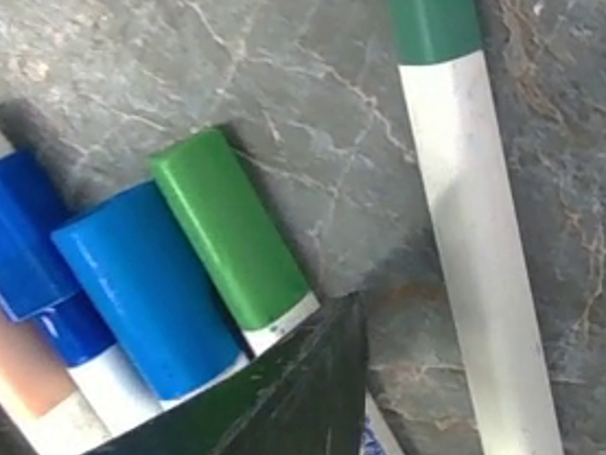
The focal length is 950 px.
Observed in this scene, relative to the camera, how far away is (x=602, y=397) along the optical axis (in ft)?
0.51

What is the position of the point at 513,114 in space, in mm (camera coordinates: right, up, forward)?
(33, 17, 144)

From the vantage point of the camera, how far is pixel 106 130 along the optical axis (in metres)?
0.16

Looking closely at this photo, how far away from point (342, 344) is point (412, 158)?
35mm

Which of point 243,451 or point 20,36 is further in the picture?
point 20,36

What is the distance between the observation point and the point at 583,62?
13.9cm

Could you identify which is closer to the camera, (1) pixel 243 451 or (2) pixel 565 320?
(1) pixel 243 451

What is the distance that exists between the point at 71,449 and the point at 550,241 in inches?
3.33

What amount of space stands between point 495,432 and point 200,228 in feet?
0.19

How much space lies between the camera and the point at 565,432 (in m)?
0.16

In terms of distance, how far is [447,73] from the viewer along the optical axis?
0.444 feet

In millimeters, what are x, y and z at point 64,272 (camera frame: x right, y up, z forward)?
(-34, -7, 155)

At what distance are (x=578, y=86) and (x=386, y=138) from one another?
0.102 ft

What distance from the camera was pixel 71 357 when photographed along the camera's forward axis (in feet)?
0.53

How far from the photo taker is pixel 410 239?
0.504 ft

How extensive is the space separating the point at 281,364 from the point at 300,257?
45 millimetres

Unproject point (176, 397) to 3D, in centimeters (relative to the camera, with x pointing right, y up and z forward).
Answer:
(-1.8, -2.6, 15.4)

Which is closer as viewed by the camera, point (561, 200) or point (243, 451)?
point (243, 451)

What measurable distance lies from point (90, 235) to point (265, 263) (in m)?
0.03

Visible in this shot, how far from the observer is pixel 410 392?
162 mm

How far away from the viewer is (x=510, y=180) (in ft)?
0.48
